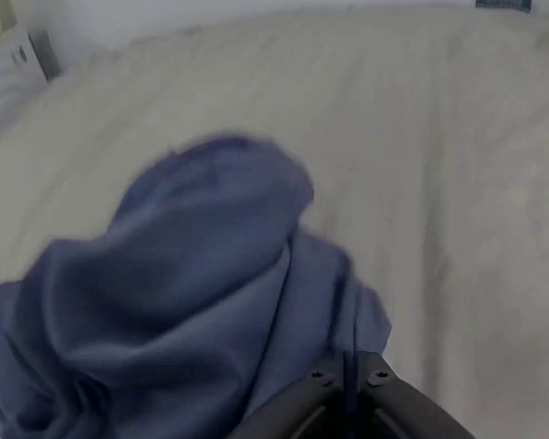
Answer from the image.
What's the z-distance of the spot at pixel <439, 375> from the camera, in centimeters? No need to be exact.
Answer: 13 centimeters
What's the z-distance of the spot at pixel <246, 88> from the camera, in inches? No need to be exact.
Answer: 16 inches
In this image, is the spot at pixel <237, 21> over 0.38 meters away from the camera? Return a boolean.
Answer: True
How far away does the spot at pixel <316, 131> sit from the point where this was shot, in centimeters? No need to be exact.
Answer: 29 centimeters
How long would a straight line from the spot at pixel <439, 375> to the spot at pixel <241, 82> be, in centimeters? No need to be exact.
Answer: 41 centimeters
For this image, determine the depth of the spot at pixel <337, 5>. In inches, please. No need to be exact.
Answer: 32 inches
